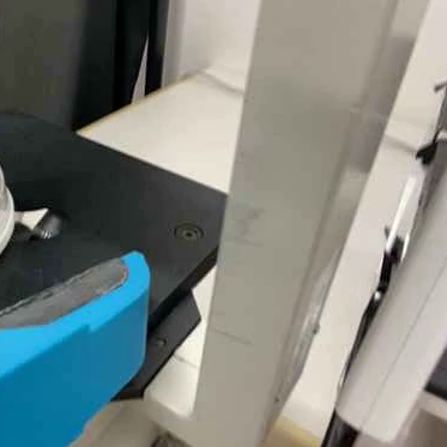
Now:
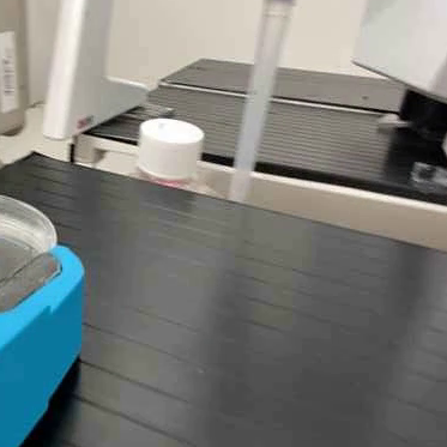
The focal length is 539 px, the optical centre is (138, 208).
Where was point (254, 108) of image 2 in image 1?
out of view
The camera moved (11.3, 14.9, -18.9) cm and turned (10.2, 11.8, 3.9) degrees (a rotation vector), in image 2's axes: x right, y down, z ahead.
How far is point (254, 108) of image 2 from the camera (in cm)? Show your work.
Match in image 1: out of view, so can't triangulate
Depth by eye ≈ 34.3 cm
